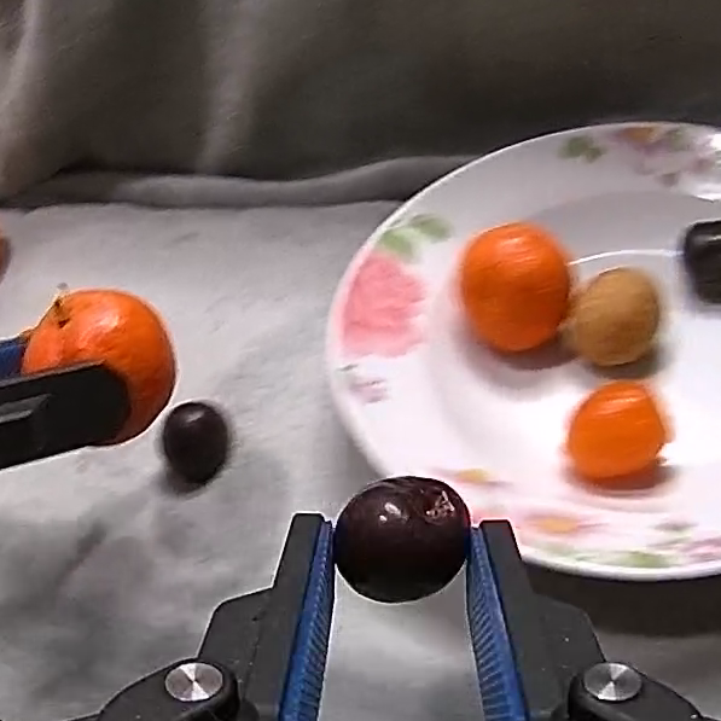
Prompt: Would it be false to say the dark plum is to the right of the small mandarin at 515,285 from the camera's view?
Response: yes

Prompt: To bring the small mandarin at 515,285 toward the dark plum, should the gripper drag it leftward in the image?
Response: yes

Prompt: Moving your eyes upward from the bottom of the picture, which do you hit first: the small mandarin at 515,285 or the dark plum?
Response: the dark plum

